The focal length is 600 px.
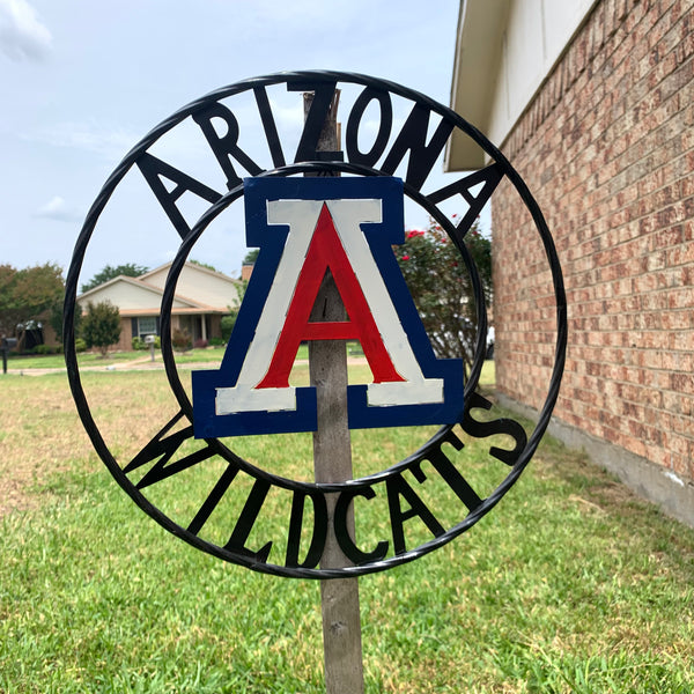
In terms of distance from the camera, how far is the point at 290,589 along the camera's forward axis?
9.17ft

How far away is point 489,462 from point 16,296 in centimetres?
3452

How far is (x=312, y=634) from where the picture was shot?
2.38m

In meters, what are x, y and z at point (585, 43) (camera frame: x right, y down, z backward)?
(1.71, -2.17, -4.32)

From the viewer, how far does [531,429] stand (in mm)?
5996

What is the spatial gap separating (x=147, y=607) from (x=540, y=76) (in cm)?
510

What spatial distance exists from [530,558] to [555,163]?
3.53 metres

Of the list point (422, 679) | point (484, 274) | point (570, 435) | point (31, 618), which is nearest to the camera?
point (422, 679)

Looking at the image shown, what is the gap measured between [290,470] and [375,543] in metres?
1.74

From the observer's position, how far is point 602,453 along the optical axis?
4.43m

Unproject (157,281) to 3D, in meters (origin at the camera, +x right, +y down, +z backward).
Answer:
(-11.54, -3.99, -36.88)

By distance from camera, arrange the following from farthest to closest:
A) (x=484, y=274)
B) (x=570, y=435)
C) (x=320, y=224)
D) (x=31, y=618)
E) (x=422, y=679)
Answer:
1. (x=484, y=274)
2. (x=570, y=435)
3. (x=31, y=618)
4. (x=422, y=679)
5. (x=320, y=224)

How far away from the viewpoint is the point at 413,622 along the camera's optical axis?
7.92 feet

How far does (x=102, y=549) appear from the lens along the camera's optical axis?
324cm

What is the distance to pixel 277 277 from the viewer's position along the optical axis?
1419 millimetres

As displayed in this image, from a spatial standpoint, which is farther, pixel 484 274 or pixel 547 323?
pixel 484 274

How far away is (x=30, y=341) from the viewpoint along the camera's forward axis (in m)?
34.2

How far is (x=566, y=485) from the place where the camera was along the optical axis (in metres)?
4.10

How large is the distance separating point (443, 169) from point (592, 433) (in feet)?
16.5

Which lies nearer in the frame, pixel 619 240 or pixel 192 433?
pixel 192 433

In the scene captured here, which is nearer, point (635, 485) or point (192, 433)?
point (192, 433)

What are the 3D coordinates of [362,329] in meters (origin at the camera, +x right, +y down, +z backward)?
(0.04, -0.04, -1.46)

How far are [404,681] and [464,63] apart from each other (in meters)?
6.79
